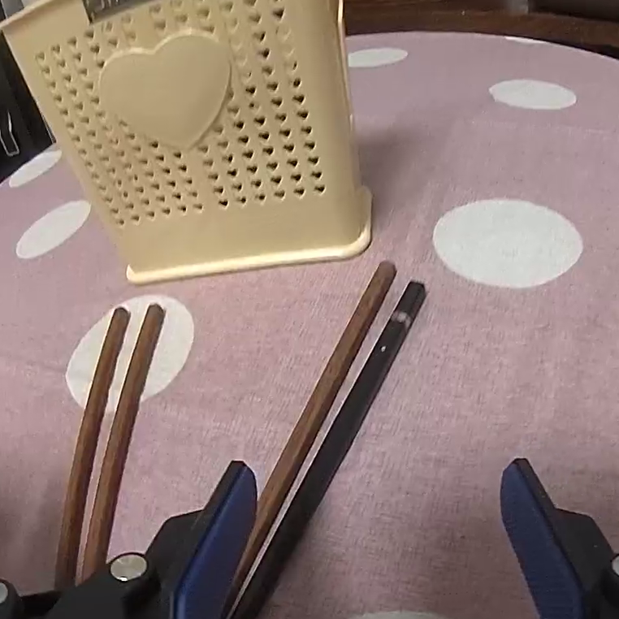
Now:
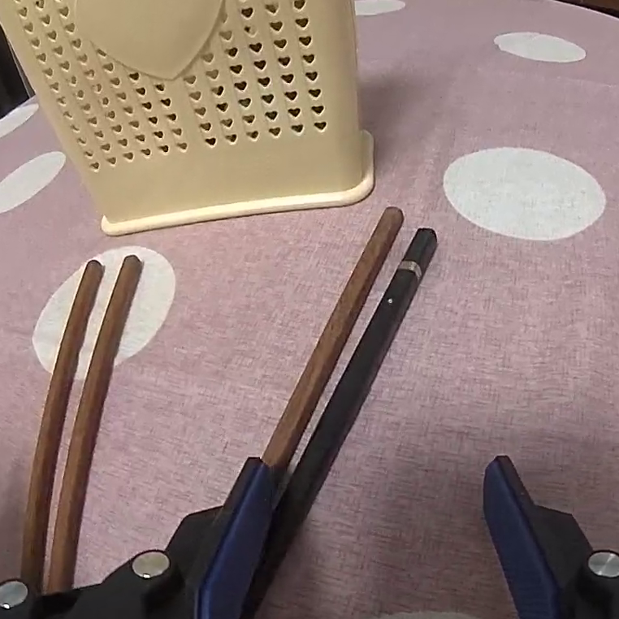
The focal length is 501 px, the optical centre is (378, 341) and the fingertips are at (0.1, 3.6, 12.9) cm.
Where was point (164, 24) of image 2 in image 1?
[178, 101]
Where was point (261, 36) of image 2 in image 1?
[264, 111]
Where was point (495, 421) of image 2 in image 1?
[468, 450]
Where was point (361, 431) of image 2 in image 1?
[352, 459]
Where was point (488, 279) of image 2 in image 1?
[469, 324]
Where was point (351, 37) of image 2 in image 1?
[345, 107]
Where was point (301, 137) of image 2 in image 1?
[303, 199]
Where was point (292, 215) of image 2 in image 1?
[297, 269]
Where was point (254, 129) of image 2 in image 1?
[261, 193]
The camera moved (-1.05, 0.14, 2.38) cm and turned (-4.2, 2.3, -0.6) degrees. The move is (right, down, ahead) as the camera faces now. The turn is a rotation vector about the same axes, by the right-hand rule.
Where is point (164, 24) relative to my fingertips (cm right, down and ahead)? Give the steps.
In image 1: (178, 101)
Lens distortion: too large to triangulate
Estimated depth ≈ 13.4 cm
Right of the camera ≈ -7.3 cm
Down from the camera ≈ -10.8 cm
Offset = (right, down, depth) − fingertips = (-7.3, -10.8, 13.4) − (0.1, 3.6, 12.9) = (-7.4, -14.4, 0.5) cm
Between the fingers? no
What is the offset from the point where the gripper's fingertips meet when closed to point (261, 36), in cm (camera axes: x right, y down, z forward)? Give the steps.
In image 1: (264, 111)
Lens distortion: too large to triangulate
Estimated depth ≈ 14.5 cm
Right of the camera ≈ -4.0 cm
Down from the camera ≈ -10.5 cm
Offset = (right, down, depth) − fingertips = (-4.0, -10.5, 14.5) − (0.1, 3.6, 12.9) = (-4.1, -14.1, 1.6) cm
Between the fingers? no
